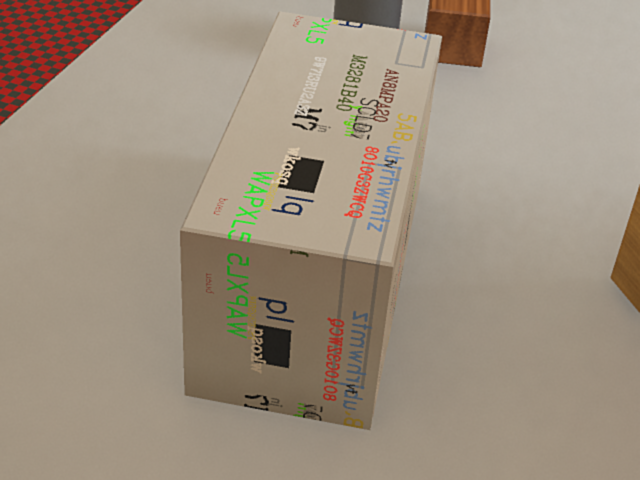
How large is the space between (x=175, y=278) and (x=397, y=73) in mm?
108

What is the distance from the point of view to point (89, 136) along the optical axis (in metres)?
0.464

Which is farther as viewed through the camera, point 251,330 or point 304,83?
point 304,83

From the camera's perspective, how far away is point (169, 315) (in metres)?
0.387

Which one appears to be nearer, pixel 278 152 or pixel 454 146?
pixel 278 152

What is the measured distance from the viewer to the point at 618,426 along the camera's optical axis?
36.1 centimetres

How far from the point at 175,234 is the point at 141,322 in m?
0.048

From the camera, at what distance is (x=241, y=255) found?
315mm

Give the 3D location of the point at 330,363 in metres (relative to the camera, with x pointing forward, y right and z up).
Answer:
(0.336, 0.003, -0.038)

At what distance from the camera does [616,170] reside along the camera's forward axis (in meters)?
0.469

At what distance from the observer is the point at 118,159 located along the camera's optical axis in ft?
1.487

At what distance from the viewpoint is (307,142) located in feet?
1.140

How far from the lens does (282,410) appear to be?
1.162ft

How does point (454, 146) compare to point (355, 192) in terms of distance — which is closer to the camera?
point (355, 192)

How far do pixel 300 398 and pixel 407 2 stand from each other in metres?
0.284

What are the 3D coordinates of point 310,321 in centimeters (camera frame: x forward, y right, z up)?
(32.6, -0.3, -2.4)

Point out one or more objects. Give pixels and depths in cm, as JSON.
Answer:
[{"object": "box", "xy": [308, 221], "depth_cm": 31.8}]

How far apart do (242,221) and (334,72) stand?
0.283 ft
